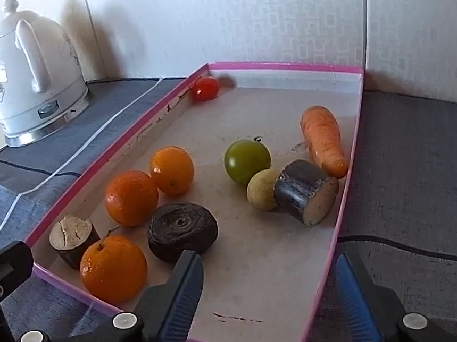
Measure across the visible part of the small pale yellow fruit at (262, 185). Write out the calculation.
Physical size ≈ 2.7 cm
Edge pixels: (260, 211), (264, 169)
Size in the image = √((264 - 260)² + (211 - 169)²) = 42 px
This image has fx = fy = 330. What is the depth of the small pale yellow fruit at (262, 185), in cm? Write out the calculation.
Depth = focal length × physical size / size in the image = 330 × 2.7 / 42 = 21.2 cm
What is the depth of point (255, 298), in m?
0.168
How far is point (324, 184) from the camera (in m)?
0.185
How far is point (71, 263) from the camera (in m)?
0.181
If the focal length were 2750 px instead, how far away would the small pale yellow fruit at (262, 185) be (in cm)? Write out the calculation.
Depth = focal length × physical size / size in the image = 2750 × 2.7 / 42 = 176.8 cm
